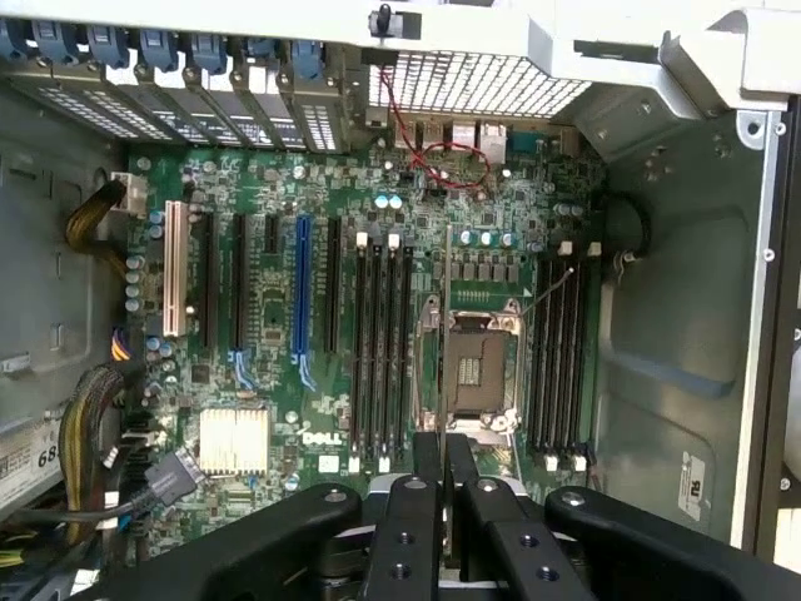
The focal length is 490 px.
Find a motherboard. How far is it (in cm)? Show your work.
Pixel: (298, 282)
Opposite edges: (142, 350), (594, 340)
Size in the image = sqrt((594 - 142)**2 + (350 - 340)**2) = 452 px
Physical size ~ 31.1 cm
Distance = focal length * physical size / size in the image = 490 * 31.1 / 452 = 33.7 cm
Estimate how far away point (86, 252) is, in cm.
28.1
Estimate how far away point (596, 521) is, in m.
0.09
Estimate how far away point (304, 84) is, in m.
0.22
